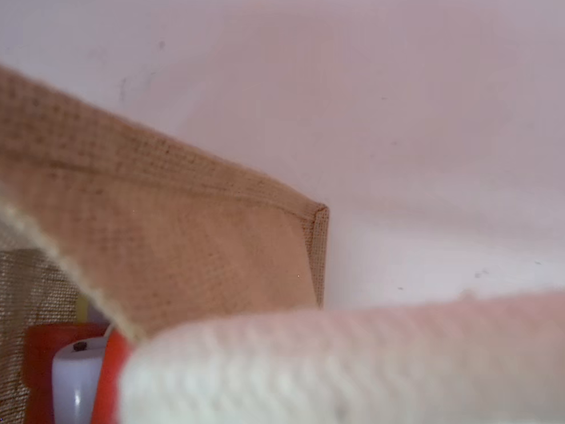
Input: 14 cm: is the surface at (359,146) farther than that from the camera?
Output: yes
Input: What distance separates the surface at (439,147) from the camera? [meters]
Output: 0.277 m
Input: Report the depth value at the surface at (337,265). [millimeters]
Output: 281 mm
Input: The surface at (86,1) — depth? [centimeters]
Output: 41.1 cm
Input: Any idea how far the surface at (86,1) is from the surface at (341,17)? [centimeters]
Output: 25.0 cm
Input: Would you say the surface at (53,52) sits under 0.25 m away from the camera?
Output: no
